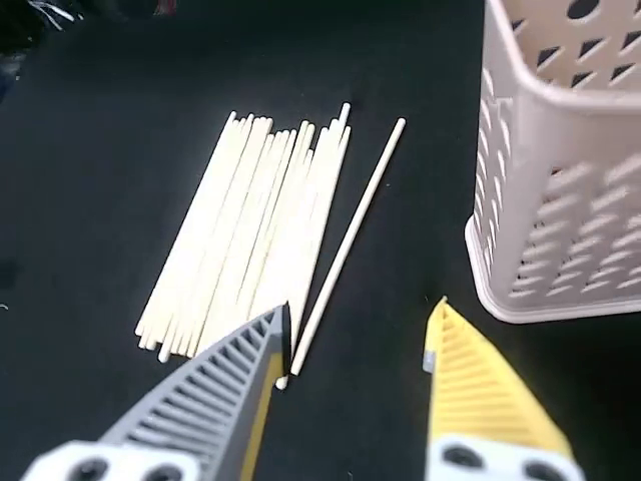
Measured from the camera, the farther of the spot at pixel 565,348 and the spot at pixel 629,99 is the spot at pixel 565,348.
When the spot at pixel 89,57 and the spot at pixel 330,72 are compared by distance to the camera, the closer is the spot at pixel 330,72.
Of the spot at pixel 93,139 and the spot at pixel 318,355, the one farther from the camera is the spot at pixel 93,139.
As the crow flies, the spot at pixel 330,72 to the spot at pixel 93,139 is 0.21 metres.
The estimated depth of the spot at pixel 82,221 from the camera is 0.36 metres.
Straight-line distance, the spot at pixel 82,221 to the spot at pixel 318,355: 0.22 metres.
